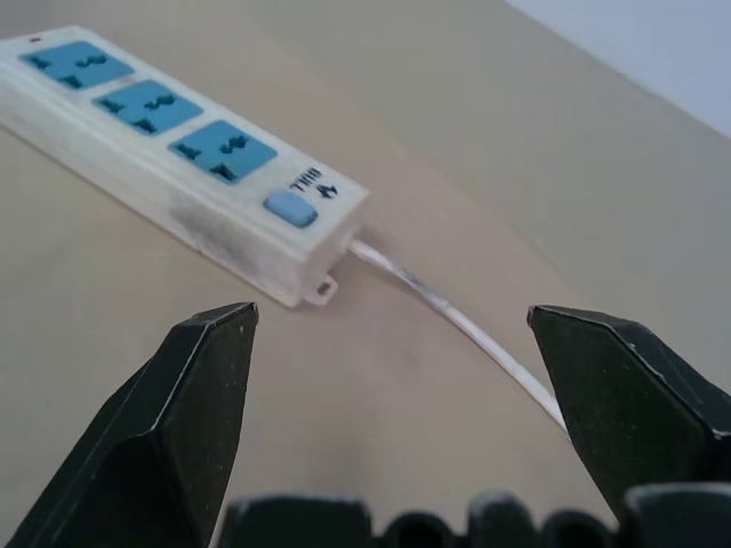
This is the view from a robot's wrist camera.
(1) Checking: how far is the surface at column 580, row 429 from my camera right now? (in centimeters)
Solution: 8.4
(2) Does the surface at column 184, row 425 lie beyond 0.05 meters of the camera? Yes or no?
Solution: Yes
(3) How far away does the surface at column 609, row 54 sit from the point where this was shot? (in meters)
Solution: 0.492
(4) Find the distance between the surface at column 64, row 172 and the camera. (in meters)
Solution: 0.218
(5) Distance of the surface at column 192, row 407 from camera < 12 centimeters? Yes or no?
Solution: Yes
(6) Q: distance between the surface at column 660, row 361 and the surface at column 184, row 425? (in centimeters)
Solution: 7.1
